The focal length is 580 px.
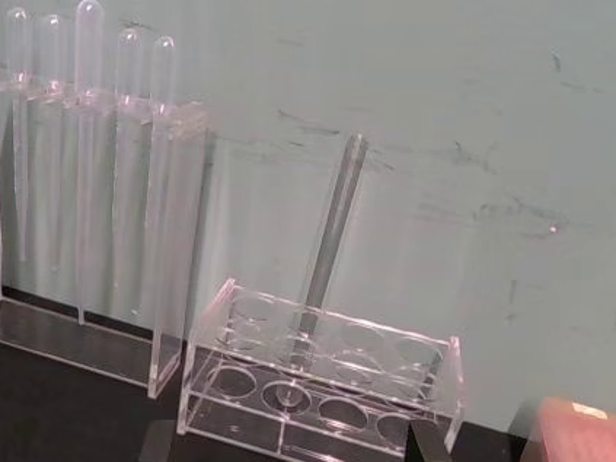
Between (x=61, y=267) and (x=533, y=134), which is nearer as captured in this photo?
(x=533, y=134)

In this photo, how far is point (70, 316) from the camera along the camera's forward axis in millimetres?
424

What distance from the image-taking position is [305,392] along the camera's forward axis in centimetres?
37.9

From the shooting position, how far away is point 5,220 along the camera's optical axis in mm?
428

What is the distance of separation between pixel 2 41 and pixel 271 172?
0.589 feet

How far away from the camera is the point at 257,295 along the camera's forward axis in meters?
0.401

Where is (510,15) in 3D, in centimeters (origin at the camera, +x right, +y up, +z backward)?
(10.8, 11.5, -31.9)

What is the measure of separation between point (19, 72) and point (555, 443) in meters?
0.378

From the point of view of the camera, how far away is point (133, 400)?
35.8 cm

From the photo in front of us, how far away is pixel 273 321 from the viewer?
40.3 cm

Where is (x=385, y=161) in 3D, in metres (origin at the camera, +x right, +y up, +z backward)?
(0.047, 0.043, -0.359)

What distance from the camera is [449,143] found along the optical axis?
348 millimetres

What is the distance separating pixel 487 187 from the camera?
1.156 ft

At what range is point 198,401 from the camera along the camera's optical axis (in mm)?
355

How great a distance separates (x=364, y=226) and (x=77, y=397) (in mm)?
214

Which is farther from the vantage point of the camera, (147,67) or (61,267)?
(61,267)

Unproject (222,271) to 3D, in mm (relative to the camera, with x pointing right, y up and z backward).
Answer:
(-62, -30, -411)

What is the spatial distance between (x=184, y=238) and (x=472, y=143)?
0.201 metres

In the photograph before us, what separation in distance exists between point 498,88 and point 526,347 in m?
0.168

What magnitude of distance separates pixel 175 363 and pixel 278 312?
0.267 feet
